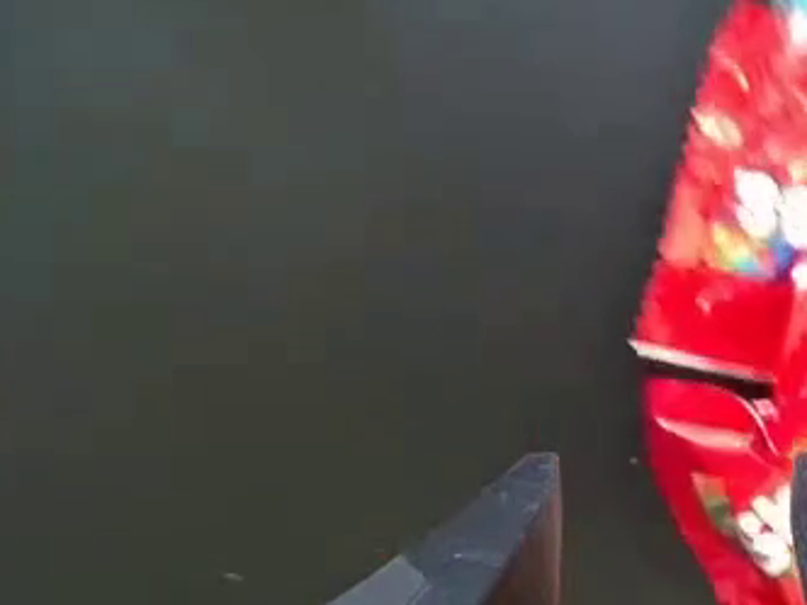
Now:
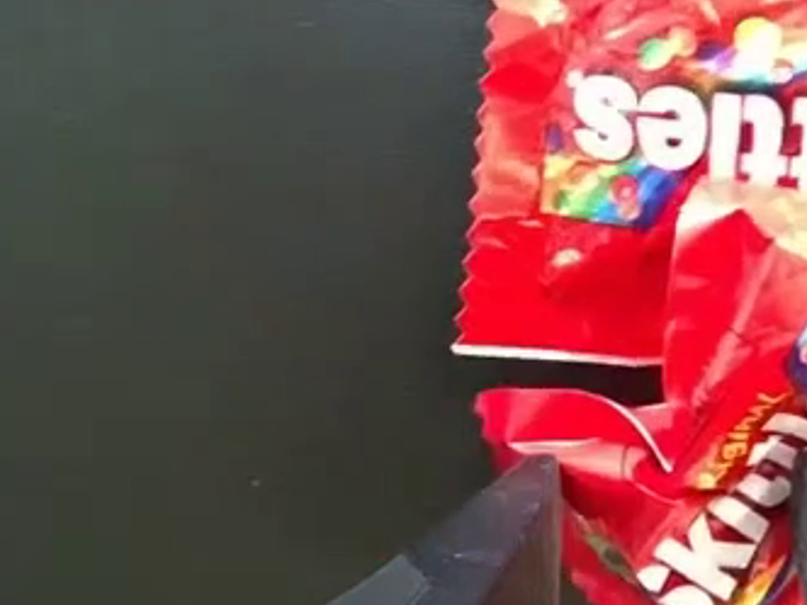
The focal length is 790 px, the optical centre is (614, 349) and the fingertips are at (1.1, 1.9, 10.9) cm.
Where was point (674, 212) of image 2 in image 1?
[797, 271]
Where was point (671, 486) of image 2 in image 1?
[773, 456]
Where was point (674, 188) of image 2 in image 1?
[799, 257]
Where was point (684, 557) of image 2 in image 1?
[771, 511]
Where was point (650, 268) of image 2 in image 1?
[776, 309]
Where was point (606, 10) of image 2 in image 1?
[768, 138]
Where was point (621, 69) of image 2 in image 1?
[773, 174]
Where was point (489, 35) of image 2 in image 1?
[682, 143]
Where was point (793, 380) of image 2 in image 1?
out of view
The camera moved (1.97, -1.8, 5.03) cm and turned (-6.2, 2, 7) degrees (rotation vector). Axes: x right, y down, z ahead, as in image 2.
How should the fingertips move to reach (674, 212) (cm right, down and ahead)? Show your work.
Match in image 1: (797, 271)
Lens distortion: small
Corrected for the turn = (797, 271) rotated by (6.2, -2, -7) degrees = (755, 164)
Shift in x = 755 - 674 = 81 px
Pixels from centre = 755 - 614 = 141 px
Depth = (focal length * move right - pixels from centre * move ahead) / shift = (790 * 1.97 - 141 * 5.03) / 81 = (1556.3 - 709.23) / 81 = 847.07 / 81 = 10.5 cm
Right of the camera = (x - centre x) * depth / focal length = (674 - 614) * 10.5 / 790 = 0.8 cm
Down from the camera = (y - centre y) * depth / focal length = (212 - 349) * 10.5 / 790 = -1.8 cm
Offset = (right, down, depth) - fingertips = (0.8, -1.8, 10.5) - (1.1, 1.9, 10.9) = (-0.3, -3.7, -0.4) cm
Between the fingers? no
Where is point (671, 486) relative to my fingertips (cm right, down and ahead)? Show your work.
Match in image 1: (773, 456)
Lens distortion: small
Corrected for the turn = (773, 456) rotated by (6.2, -2, -7) degrees = (750, 351)
Shift in y = 351 - 486 = -135 px
Pixels from centre = 351 - 349 = 2 px
Depth = (focal length * move down - pixels from centre * move ahead) / shift = (790 * (-1.8) - 2 * 5.03) / (-135) = (-1422 - 10.06) / (-135) = -1432.06 / (-135) = 10.6 cm
Right of the camera = (x - centre x) * depth / focal length = (671 - 614) * 10.6 / 790 = 0.8 cm
Down from the camera = (y - centre y) * depth / focal length = (486 - 349) * 10.6 / 790 = 1.8 cm
Offset = (right, down, depth) - fingertips = (0.8, 1.8, 10.6) - (1.1, 1.9, 10.9) = (-0.3, -0.1, -0.3) cm
Between the fingers? yes
